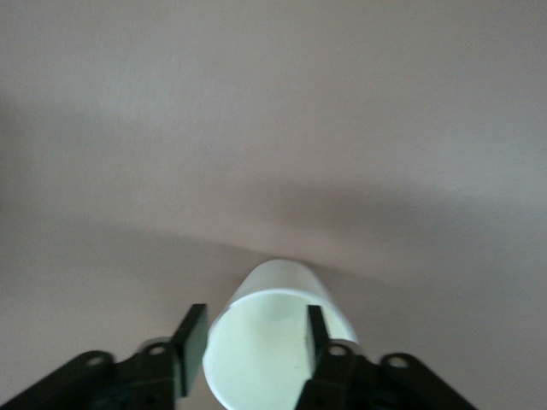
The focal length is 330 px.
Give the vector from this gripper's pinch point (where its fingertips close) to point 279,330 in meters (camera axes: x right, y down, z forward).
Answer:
(0.012, 0.029, 0.083)

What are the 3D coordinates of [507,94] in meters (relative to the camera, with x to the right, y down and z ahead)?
(0.158, -0.078, 0.225)

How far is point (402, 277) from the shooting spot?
0.247 meters

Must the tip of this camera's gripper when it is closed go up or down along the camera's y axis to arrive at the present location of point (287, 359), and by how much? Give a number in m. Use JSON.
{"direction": "down", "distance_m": 0.038}

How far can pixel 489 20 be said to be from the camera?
0.715 ft

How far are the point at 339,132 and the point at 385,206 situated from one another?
0.062 metres

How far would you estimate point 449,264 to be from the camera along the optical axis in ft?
0.804

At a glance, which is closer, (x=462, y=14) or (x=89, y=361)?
(x=89, y=361)

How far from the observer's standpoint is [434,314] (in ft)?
0.825

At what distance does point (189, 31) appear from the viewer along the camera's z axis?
221 mm

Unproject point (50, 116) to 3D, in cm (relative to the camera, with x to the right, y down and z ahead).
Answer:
(-15.9, -6.5, 23.2)

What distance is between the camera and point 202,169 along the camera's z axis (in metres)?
0.236

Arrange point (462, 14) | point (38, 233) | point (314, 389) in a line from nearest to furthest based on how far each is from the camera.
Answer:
point (314, 389), point (462, 14), point (38, 233)

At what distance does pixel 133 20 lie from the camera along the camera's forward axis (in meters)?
0.221

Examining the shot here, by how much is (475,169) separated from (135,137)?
0.242 m

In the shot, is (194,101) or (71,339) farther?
(71,339)

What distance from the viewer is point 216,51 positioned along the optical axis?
0.732 ft

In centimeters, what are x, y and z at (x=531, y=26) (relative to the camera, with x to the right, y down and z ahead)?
(16.9, -12.0, 21.8)

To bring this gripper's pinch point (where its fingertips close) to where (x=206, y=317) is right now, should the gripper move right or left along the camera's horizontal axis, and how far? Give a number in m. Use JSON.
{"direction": "left", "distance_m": 0.023}

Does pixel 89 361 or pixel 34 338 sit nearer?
pixel 89 361

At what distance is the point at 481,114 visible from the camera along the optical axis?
0.746 ft

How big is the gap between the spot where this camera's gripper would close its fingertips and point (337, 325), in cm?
5.2

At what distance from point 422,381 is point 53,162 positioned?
261mm

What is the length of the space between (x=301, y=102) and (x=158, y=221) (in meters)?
0.133

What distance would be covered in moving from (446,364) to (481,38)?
0.240 meters

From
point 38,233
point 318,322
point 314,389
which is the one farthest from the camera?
point 38,233

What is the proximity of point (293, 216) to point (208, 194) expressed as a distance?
0.207ft
